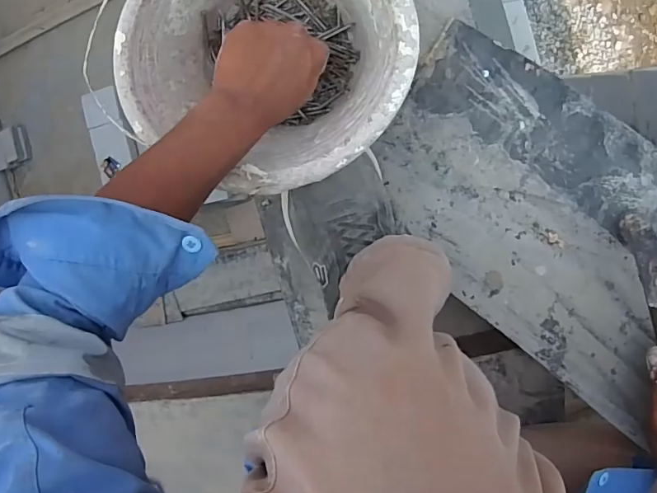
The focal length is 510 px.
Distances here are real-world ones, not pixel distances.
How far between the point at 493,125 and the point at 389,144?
11.4 cm

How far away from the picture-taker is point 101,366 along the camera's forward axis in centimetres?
29.5

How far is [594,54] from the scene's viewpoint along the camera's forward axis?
446.7 centimetres

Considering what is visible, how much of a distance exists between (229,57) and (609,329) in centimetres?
44.0

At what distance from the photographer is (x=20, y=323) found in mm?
266

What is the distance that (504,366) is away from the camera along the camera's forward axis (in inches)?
21.64

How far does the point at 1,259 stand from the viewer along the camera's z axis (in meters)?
0.326

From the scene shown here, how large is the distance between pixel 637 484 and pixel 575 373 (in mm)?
136

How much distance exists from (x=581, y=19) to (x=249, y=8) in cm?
521.8

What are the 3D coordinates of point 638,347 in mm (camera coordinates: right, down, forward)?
(310, 104, 433)

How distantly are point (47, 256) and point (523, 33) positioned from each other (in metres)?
1.559

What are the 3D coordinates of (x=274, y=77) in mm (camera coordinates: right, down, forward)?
(-44, -139, 400)

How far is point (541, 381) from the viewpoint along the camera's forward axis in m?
0.552

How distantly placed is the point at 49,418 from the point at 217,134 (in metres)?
0.238

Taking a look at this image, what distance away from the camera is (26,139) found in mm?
2494

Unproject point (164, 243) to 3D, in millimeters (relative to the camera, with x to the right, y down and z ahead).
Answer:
(-112, -1, 333)

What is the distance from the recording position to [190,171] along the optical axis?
14.36 inches

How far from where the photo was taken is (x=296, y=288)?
24.10 inches
